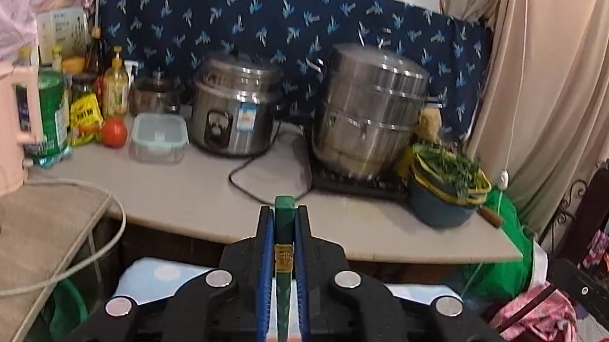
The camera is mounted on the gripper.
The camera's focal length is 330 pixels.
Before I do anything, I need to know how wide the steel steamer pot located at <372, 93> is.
about 255mm

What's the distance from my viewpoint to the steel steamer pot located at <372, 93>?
about 754mm

